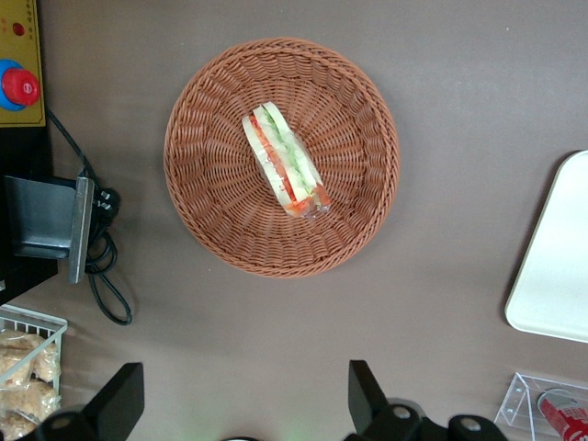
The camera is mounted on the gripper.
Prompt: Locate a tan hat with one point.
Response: Tan hat not found

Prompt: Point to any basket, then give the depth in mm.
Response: [211, 220], 490 millimetres

